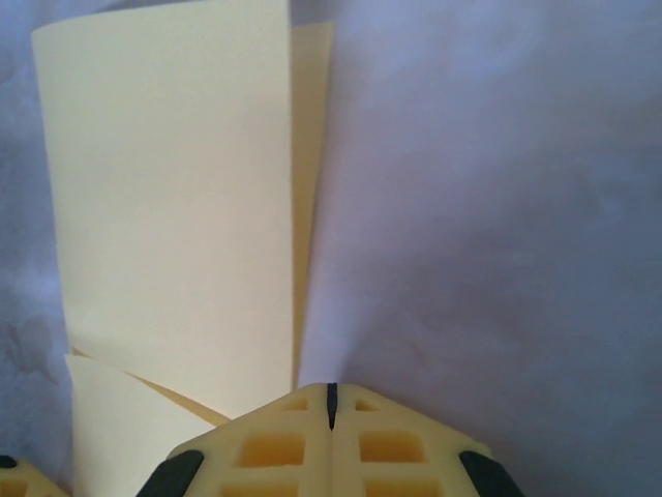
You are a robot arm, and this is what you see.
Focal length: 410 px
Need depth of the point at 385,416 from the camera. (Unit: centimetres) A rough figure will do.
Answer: 7 cm
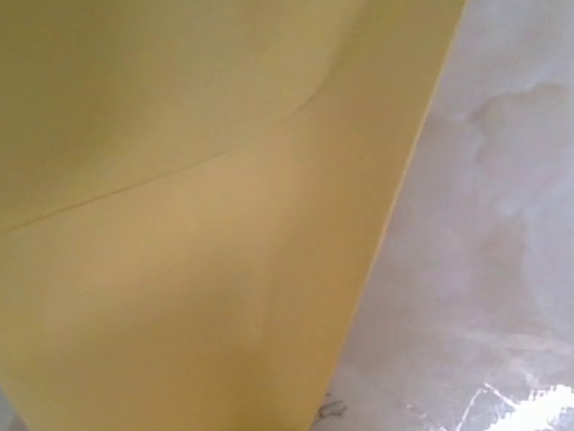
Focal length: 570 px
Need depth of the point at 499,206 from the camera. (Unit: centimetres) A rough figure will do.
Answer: 11 cm
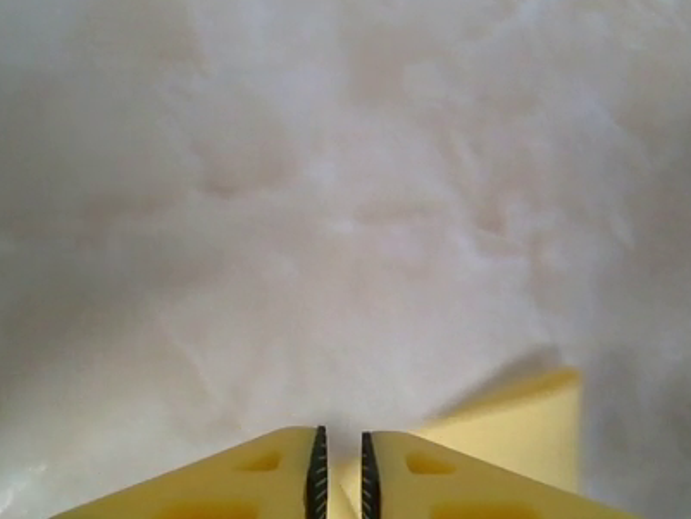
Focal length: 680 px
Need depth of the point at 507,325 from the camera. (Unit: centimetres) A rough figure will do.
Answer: 18 cm
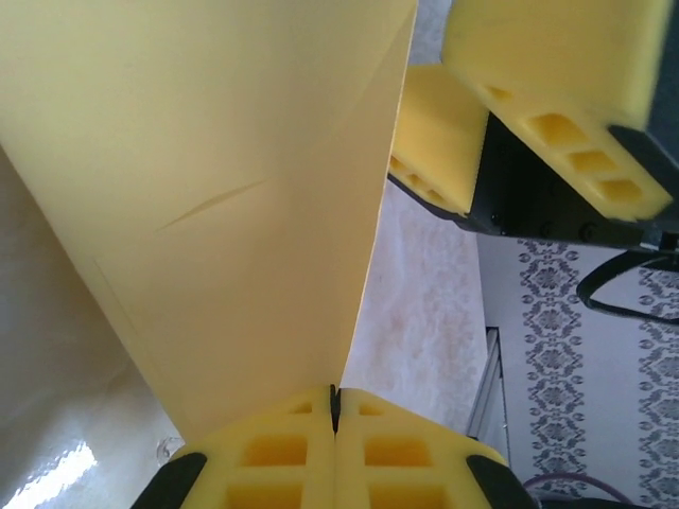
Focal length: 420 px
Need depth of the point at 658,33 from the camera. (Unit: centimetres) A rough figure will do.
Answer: 7 cm
